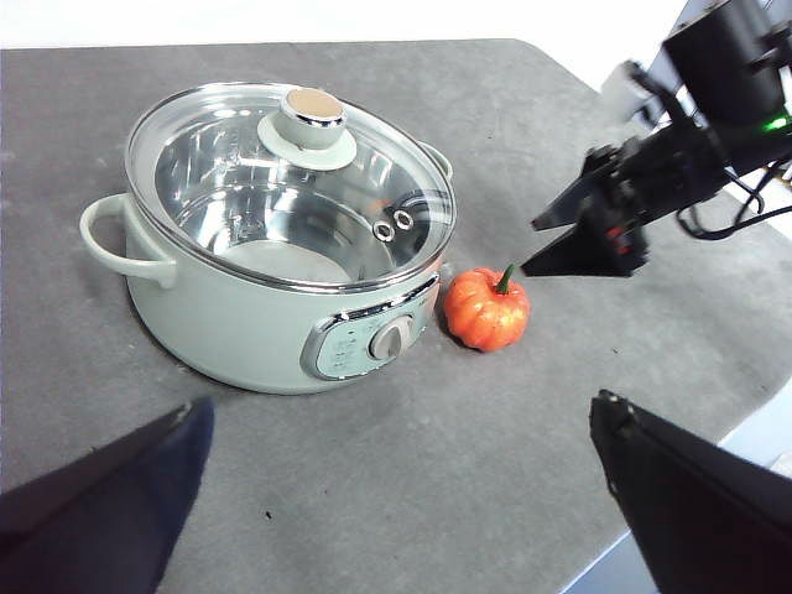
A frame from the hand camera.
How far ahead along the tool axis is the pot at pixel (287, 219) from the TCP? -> Around 40.7 centimetres forward.
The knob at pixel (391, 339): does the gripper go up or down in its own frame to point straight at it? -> To aim directly at the knob at pixel (391, 339), the end effector must shift, in its own frame, down.
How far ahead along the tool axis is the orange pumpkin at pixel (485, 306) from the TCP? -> Around 36.6 centimetres forward.
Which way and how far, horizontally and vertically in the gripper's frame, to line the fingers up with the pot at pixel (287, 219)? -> In gripper coordinates, pointing the fingers straight at the pot at pixel (287, 219) calls for a shift of 11.1 centimetres left and 4.5 centimetres down.
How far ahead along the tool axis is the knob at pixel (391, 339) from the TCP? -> Around 25.4 centimetres forward.
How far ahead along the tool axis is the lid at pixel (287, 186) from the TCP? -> Around 38.8 centimetres forward.
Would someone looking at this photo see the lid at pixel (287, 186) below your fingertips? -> No.
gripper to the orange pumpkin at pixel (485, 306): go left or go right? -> Right for the orange pumpkin at pixel (485, 306).
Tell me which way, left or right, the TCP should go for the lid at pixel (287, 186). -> left
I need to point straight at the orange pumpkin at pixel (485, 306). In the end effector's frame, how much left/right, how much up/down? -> The gripper should go 7.4 centimetres right and 11.6 centimetres down.
